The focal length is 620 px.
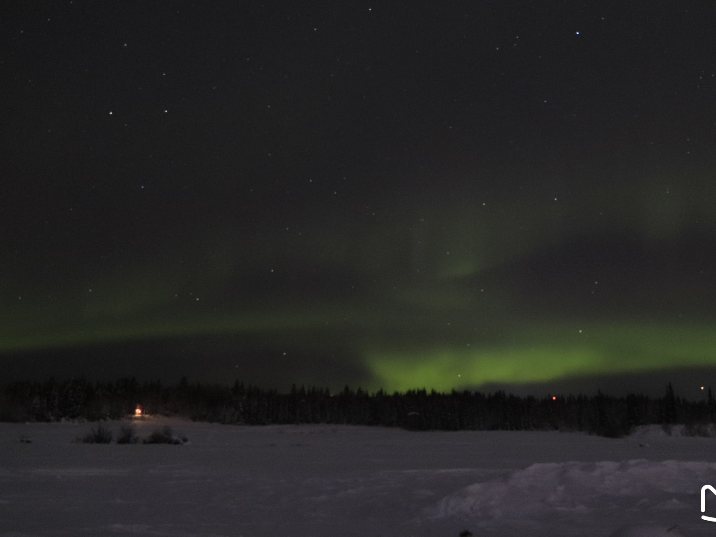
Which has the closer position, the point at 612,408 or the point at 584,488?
the point at 584,488

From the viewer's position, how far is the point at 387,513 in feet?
28.4

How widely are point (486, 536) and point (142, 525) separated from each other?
4331mm

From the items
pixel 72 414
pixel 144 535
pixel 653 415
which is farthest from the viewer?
pixel 653 415

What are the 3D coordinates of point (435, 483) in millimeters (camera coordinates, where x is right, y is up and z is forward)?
(1433, -3956, 11218)

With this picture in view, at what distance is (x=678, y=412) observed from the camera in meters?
72.9

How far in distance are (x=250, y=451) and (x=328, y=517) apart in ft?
41.5

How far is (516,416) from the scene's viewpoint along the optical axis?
70.6 m

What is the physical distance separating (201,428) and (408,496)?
38557 millimetres

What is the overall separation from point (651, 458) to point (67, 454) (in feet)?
53.3

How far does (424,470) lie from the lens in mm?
13618

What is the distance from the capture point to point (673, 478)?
32.3ft

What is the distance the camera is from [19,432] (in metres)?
28.5

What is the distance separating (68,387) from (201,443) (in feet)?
138

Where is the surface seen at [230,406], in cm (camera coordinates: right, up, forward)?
(-1572, -1722, 7797)

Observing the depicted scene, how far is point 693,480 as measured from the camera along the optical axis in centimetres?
969

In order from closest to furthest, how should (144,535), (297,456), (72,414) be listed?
(144,535), (297,456), (72,414)

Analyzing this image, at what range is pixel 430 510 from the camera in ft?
28.0

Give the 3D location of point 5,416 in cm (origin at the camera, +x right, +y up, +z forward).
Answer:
(-2219, -938, 4073)

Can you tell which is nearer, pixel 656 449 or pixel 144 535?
pixel 144 535

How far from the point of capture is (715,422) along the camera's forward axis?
4616 cm

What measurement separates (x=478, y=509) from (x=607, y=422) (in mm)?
31053

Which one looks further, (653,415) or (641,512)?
(653,415)
